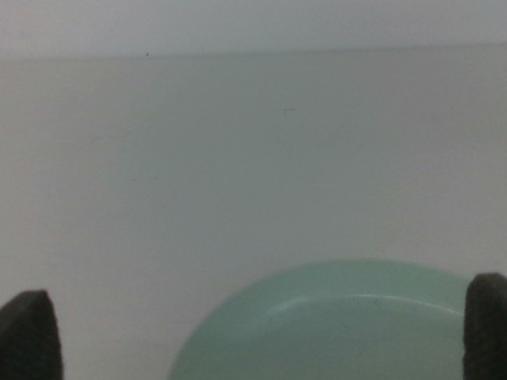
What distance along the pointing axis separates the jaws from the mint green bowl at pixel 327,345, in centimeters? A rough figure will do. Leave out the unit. 16
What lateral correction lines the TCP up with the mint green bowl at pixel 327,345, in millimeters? right by 35
